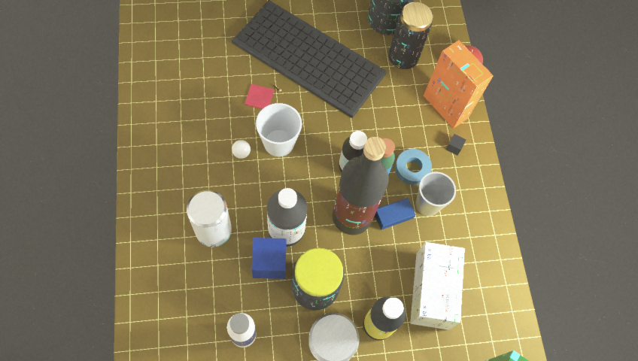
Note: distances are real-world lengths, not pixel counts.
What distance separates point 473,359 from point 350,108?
521 mm

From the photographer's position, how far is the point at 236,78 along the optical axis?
125.6 cm

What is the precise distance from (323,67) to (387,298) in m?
0.516

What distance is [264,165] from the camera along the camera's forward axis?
1.185 m

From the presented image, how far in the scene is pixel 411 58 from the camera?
1246 mm

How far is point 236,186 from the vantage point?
1166 mm

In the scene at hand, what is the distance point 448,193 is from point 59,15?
1.568 metres

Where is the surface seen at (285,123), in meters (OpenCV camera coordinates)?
(-0.065, -0.110, 1.191)

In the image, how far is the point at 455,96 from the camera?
1.167m

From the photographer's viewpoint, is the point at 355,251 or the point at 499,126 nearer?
the point at 355,251

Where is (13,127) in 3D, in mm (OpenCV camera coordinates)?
(-944, -164, 1904)

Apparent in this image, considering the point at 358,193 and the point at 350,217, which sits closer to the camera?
the point at 358,193

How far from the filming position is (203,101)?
1231 mm

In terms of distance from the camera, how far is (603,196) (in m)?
1.934

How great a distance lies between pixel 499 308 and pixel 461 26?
612 mm

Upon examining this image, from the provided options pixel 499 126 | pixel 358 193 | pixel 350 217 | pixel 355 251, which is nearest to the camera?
pixel 358 193

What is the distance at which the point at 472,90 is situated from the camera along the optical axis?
3.645 ft
